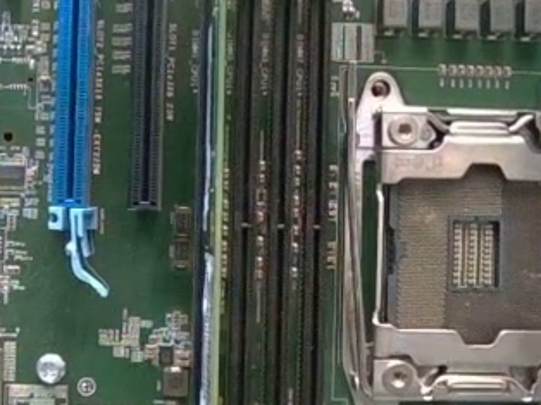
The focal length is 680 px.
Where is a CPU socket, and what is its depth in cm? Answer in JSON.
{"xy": [476, 230], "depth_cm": 19.9}
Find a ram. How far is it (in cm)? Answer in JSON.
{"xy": [214, 205], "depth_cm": 19.2}
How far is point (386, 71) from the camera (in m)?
0.20
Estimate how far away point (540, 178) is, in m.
0.19
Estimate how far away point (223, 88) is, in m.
0.19
